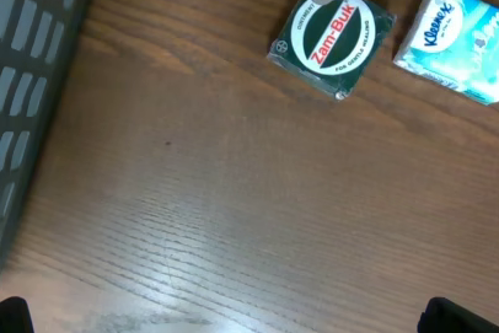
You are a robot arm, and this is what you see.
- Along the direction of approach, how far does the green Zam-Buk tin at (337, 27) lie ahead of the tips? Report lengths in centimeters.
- The approach depth from the fingertips to the green Zam-Buk tin at (337, 27) is about 21.1 cm.
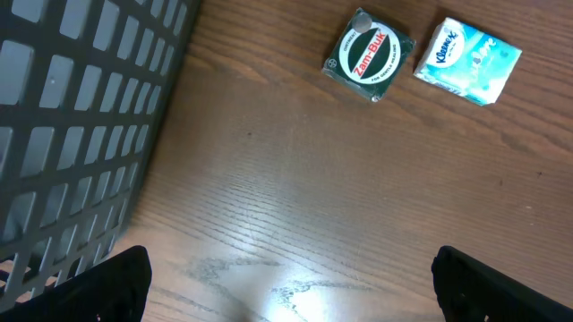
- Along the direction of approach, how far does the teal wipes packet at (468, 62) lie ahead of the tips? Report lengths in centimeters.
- The approach depth from the fingertips to the teal wipes packet at (468, 62) is about 20.1 cm.
